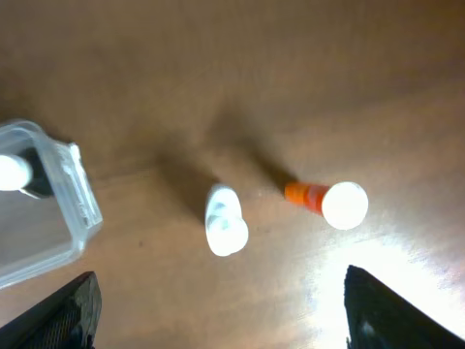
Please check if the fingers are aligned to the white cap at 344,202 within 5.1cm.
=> No.
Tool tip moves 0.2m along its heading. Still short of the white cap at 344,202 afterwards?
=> No.
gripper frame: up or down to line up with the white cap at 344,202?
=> Down.
